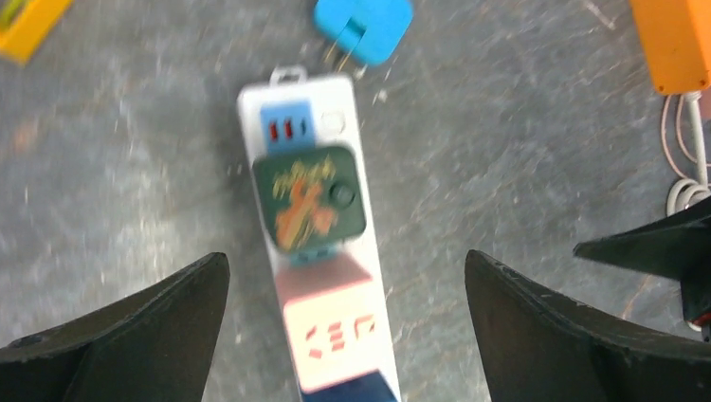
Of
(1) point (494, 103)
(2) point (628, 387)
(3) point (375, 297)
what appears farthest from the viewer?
(1) point (494, 103)

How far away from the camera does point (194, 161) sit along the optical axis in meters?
0.29

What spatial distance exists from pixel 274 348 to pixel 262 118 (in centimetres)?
18.2

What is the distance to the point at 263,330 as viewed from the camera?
322 mm

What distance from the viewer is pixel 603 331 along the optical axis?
7.7cm

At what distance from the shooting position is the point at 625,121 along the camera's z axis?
404mm

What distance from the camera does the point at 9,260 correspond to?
26.4cm

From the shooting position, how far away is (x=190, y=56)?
0.922 feet

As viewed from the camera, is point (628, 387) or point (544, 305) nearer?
point (628, 387)

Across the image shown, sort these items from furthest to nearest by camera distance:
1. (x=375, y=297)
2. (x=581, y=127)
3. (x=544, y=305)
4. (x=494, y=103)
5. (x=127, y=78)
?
(x=581, y=127), (x=494, y=103), (x=127, y=78), (x=375, y=297), (x=544, y=305)

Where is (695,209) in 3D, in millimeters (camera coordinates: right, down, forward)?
(236, 6, 285)

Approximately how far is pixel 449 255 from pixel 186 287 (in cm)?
28.7

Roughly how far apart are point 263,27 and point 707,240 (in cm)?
34.6

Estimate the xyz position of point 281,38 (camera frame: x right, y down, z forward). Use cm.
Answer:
(-5.4, -11.8, 29.8)

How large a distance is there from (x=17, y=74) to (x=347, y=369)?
0.904ft

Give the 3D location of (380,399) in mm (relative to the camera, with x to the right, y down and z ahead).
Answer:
(16, 130, 266)

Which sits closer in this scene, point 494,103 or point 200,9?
point 200,9

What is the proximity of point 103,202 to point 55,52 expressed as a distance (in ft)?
0.33

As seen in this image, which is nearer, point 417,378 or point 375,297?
point 375,297

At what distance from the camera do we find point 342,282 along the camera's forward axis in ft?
0.81

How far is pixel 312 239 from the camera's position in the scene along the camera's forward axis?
23.1 centimetres

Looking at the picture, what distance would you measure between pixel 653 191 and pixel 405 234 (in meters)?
0.28

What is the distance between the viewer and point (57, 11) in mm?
249
